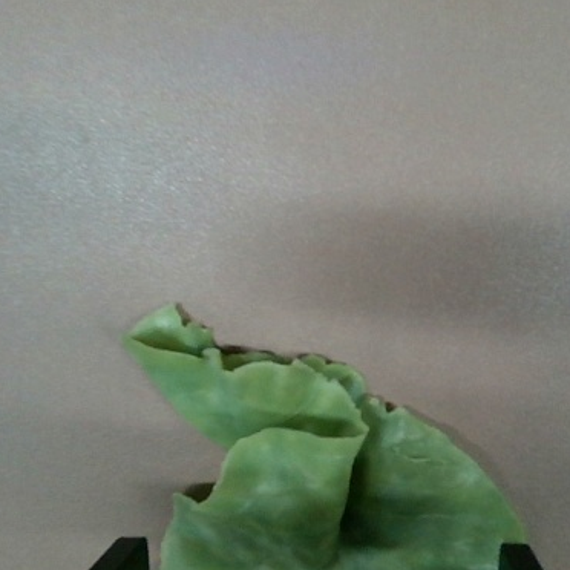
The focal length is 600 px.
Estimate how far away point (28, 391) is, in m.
0.169
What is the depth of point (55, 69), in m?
0.152
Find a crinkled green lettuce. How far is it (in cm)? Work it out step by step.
Position in the image: (334, 561)
Edge pixels: (173, 507), (509, 507)
Size in pixels = 509 − 173 = 336 px
Physical size ≈ 9.9 cm
Depth = focal length × physical size ÷ size in pixels = 600 × 9.9 ÷ 336 = 17.7 cm
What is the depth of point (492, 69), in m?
0.153
